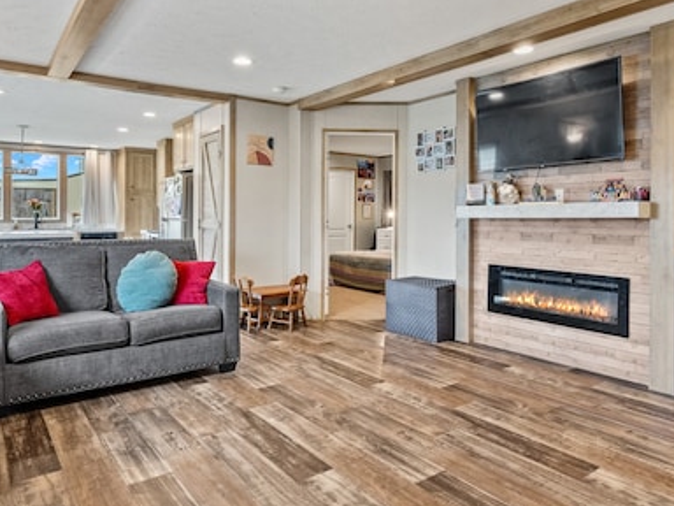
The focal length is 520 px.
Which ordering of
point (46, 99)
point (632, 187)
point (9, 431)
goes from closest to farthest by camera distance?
point (9, 431) < point (632, 187) < point (46, 99)

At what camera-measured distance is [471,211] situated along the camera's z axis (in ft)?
15.2

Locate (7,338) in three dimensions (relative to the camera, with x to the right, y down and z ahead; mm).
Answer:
(-1967, 500, 3200)

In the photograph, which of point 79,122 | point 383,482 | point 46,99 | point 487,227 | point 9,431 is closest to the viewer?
point 383,482

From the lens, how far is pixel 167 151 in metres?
8.76

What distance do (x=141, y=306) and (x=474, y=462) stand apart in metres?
2.55

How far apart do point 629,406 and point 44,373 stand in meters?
3.63

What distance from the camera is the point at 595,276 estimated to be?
3914 mm

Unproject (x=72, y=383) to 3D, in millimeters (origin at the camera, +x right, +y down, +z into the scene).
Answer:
(-1662, 814, 3378)

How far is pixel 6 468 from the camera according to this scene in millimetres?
2557

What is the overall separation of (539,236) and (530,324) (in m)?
0.75

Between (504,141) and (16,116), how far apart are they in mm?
6223

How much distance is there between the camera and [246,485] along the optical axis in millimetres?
2389

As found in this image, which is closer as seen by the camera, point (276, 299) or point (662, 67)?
point (662, 67)

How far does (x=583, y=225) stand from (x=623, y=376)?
44.9 inches

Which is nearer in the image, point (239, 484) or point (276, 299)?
point (239, 484)

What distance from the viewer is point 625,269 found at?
3.73 meters

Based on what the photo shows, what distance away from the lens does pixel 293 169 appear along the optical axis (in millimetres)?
5959

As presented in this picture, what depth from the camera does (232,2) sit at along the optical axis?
3.15 m

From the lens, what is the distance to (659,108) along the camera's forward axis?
11.0 ft

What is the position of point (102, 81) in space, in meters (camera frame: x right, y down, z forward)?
(-2.27, -1.67, 4.99)

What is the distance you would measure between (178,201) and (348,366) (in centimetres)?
386

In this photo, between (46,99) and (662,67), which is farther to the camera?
(46,99)
